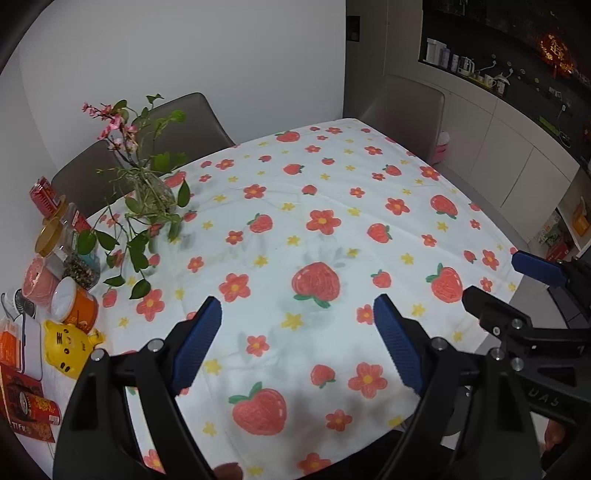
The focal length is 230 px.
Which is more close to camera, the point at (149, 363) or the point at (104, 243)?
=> point at (149, 363)
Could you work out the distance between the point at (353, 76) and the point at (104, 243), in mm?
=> 3043
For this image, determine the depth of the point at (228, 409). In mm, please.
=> 240
